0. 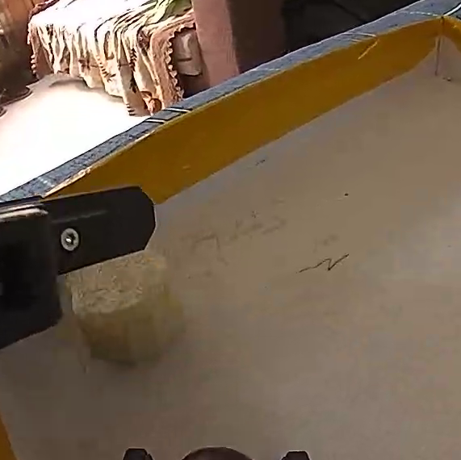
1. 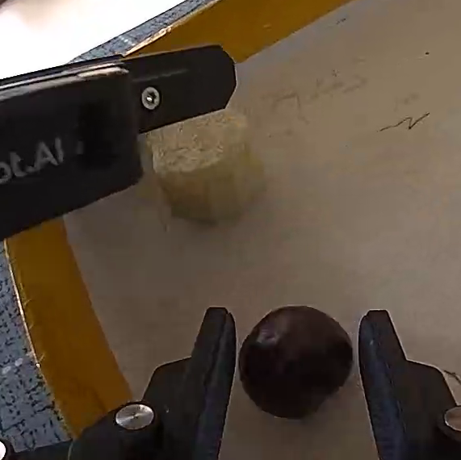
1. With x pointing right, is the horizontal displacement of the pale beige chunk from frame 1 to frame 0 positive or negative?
negative
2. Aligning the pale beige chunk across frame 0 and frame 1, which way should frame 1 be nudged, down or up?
down
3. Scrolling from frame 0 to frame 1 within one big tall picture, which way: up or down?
down
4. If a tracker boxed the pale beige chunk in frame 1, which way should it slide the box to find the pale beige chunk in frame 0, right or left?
left
